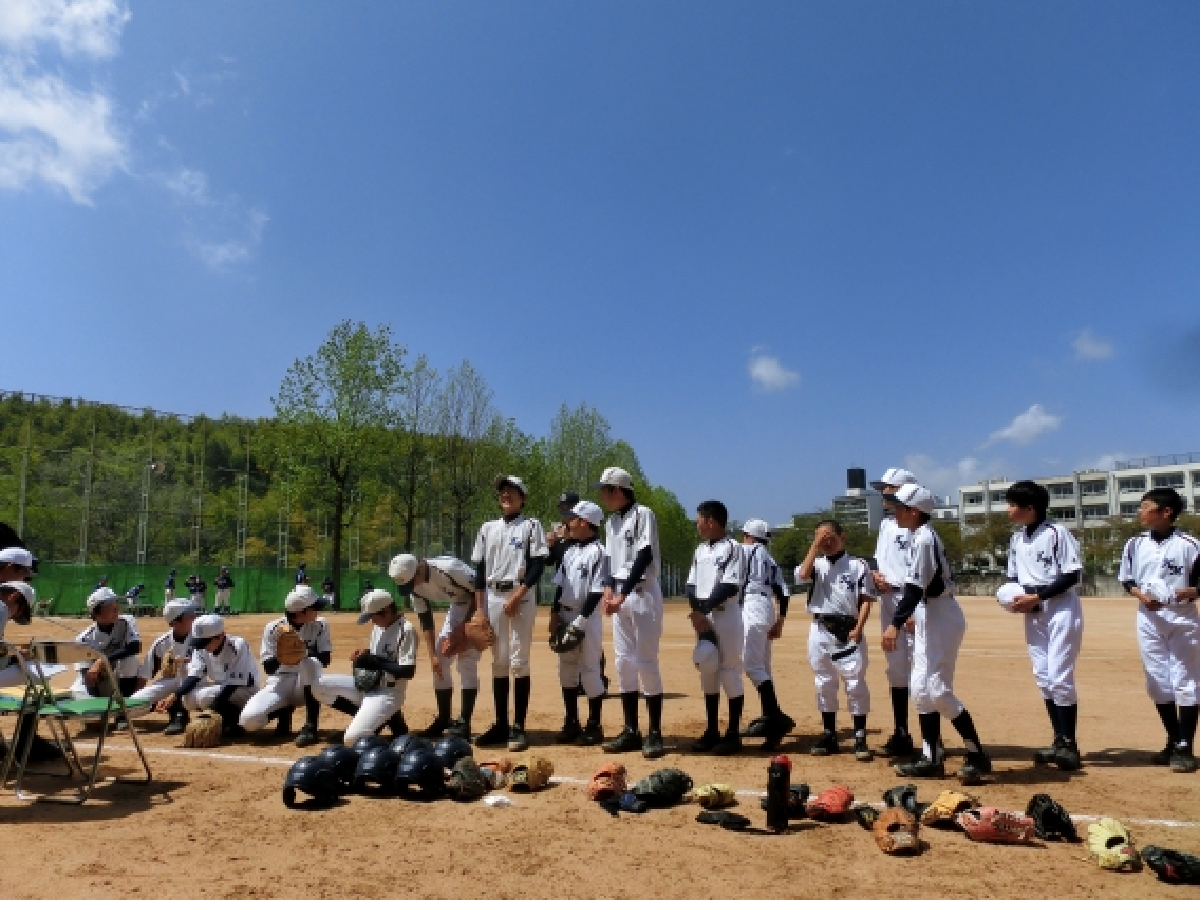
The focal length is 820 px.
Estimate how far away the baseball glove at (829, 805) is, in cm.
483.2
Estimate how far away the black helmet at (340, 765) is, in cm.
563.7
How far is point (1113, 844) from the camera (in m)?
4.070
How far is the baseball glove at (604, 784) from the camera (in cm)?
522.3
